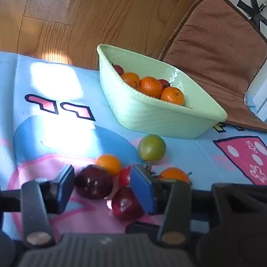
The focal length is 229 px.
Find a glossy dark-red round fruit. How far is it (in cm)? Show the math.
Location: (94, 182)
Edges: (89, 199), (98, 167)
Span in the image = sqrt((98 - 89)^2 + (199 - 167)^2) = 33 px
Real span: about 2.5 cm
Depth = focal length * real span / span in the image = 229 * 2.5 / 33 = 17.3 cm
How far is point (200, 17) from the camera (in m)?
0.41
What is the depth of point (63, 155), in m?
0.19
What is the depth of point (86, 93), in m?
0.30
